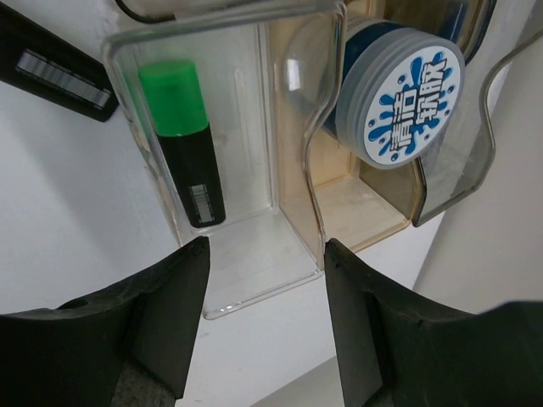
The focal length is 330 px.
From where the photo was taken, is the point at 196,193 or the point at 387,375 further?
the point at 196,193

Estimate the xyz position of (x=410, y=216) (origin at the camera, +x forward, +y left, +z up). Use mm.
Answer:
(241, -95, -11)

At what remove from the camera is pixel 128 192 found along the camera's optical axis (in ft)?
0.636

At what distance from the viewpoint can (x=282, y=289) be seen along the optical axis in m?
0.212

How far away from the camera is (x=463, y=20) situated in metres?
0.155

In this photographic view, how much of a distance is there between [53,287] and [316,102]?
197 millimetres

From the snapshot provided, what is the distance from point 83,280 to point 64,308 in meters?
0.168

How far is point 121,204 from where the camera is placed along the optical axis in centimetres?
19.7

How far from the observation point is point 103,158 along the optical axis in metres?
0.175

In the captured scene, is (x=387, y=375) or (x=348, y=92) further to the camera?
(x=348, y=92)

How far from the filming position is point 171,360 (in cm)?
9.8

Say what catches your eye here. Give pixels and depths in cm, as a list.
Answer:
- green highlighter (182, 139): 16.8 cm
- blue-white tub (399, 106): 15.0 cm

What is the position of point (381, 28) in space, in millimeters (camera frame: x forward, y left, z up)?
(150, -46, 78)

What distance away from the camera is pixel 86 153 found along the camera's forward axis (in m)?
0.169

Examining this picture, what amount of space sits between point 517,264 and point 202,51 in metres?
0.391

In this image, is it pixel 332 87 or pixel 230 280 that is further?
pixel 230 280

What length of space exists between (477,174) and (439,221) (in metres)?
0.190

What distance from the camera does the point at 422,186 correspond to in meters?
0.220
